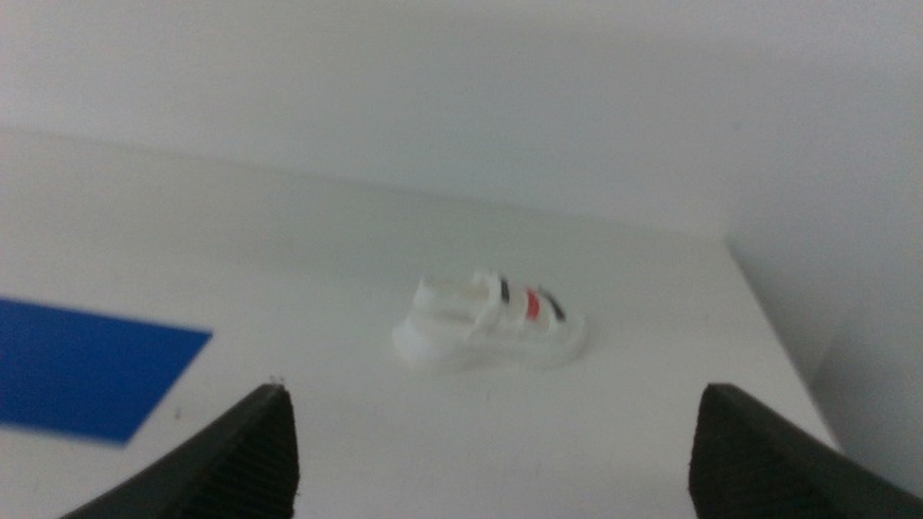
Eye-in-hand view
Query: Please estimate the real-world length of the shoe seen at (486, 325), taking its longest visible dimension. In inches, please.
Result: ~5.1 in
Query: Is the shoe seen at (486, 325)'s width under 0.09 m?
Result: Yes
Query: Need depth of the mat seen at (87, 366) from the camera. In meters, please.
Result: ~0.368 m
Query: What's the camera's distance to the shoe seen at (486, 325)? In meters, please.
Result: ~0.418 m
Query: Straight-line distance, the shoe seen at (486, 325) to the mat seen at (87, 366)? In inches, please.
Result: ~9.2 in
